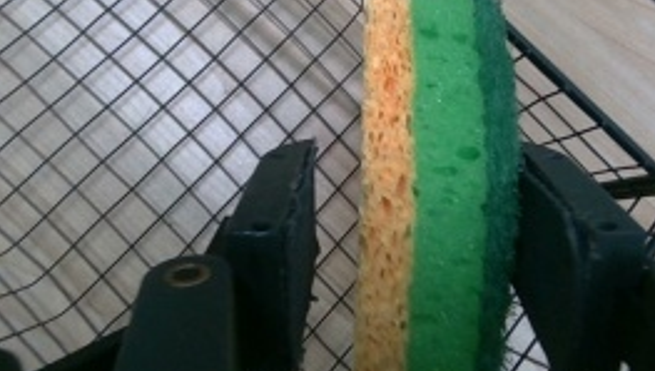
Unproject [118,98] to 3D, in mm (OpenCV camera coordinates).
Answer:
(-71, -30, 189)

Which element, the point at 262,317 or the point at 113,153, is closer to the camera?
the point at 262,317

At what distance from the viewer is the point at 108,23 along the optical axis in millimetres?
193

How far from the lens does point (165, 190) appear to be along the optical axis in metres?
0.187

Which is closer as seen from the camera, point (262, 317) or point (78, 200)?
point (262, 317)

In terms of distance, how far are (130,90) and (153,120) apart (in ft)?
0.044

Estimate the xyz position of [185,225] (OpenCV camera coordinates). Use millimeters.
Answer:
(-47, 13, 186)

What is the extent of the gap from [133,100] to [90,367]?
5.46 inches

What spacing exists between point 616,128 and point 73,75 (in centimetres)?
17.1

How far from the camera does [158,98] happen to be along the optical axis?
0.625 feet

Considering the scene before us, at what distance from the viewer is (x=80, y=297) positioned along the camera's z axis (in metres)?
0.181

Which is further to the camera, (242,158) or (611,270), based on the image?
(242,158)

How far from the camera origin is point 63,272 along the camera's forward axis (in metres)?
0.181

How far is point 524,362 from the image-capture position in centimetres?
18.8

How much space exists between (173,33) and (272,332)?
14.6 centimetres

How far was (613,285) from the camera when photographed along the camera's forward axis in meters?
0.068

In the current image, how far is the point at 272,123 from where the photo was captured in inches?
7.57
